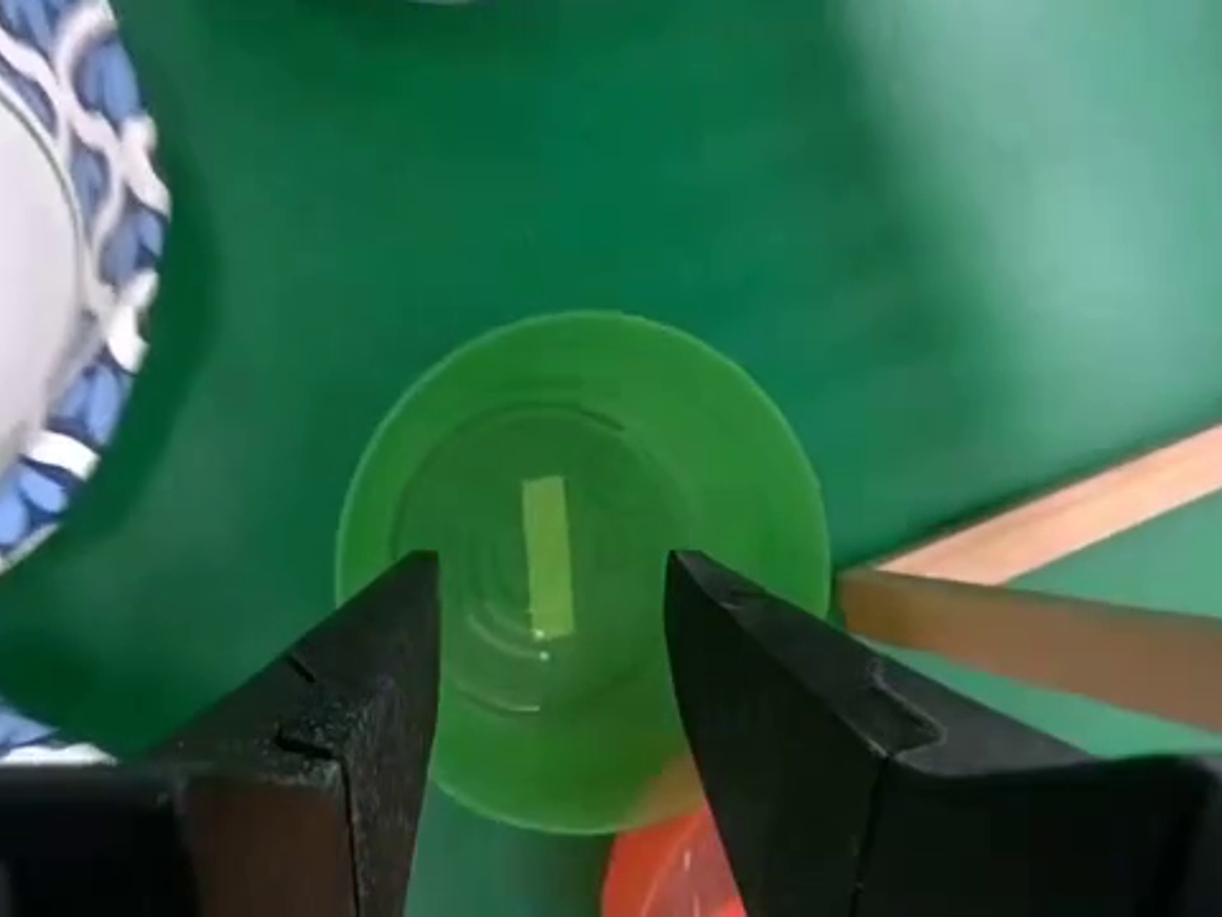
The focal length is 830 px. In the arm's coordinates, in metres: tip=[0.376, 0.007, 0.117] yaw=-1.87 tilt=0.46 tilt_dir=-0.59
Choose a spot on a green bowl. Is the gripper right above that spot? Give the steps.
Green bowl: pixel (576, 556)
Where the gripper would land: (475, 563)
Error right in the image ≈ 0.029 m
Error up in the image ≈ 0.002 m
Image right, in the arm's axes = (cos(yaw), sin(yaw)) = (cos(-1.87), sin(-1.87)) = (-0.295, -0.956)
Image up, in the arm's axes = (-sin(yaw), cos(yaw)) = (0.956, -0.295)
Move = error right × image right + error up × image up = 0.029 × (-0.295, -0.956) + 0.002 × (0.956, -0.295) = (-0.007, -0.028) m
Target = tip + move = (0.376, 0.007) + (-0.007, -0.028) = (0.369, -0.021) m
Distance to move = √((-0.007)² + (-0.028)²) = 0.029 m
Lined up (within 0.02 m)? 0.029 ≥ 0.02, so no
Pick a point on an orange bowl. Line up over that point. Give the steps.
Orange bowl: pixel (683, 872)
Where the gripper would land: (475, 563)
Error right in the image ≈ 0.046 m
Error up in the image ≈ -0.072 m
Image right, in the arm's axes = (cos(yaw), sin(yaw)) = (cos(-1.87), sin(-1.87)) = (-0.295, -0.956)
Image up, in the arm's axes = (-sin(yaw), cos(yaw)) = (0.956, -0.295)
Move = error right × image right + error up × image up = 0.046 × (-0.295, -0.956) + (-0.072) × (0.956, -0.295) = (-0.082, -0.023) m
Target = tip + move = (0.376, 0.007) + (-0.082, -0.023) = (0.294, -0.016) m
Distance to move = √((-0.082)² + (-0.023)²) = 0.085 m
Lined up before the move (within 0.02 m)? 0.085 ≥ 0.02, so no
